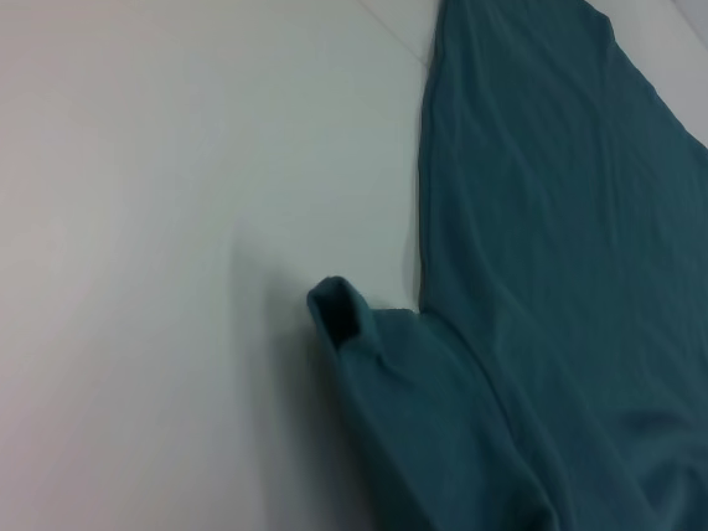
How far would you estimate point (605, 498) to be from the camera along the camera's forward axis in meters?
0.312

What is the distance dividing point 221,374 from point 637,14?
0.714 meters

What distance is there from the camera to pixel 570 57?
0.542 m

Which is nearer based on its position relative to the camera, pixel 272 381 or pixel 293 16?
pixel 272 381

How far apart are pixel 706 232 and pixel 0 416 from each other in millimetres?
582

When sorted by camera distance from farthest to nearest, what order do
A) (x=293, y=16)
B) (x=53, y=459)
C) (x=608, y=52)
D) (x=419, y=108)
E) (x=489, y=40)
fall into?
(x=608, y=52)
(x=489, y=40)
(x=419, y=108)
(x=293, y=16)
(x=53, y=459)

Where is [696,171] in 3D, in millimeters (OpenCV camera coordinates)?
(295, -81, 665)

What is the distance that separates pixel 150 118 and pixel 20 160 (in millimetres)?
47

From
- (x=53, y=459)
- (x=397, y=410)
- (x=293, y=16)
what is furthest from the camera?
(x=293, y=16)

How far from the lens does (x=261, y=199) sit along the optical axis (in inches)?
9.46

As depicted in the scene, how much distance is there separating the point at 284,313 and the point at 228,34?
10.5 centimetres

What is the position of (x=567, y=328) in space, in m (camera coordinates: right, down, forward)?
(0.100, 0.029, 0.357)

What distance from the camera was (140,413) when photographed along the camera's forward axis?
17.8cm

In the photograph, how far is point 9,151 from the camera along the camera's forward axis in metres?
0.181

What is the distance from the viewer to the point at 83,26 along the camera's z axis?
215mm

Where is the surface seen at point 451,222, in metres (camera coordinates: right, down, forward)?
(0.041, -0.018, 0.318)

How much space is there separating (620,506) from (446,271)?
12.5cm

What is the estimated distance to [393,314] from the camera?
25.9cm

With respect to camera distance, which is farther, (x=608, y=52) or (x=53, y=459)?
(x=608, y=52)

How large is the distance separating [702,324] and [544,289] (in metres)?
0.207

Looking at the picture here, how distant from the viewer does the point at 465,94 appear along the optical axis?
38.6 centimetres

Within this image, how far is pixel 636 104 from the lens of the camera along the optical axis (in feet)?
2.023

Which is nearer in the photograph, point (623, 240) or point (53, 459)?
point (53, 459)
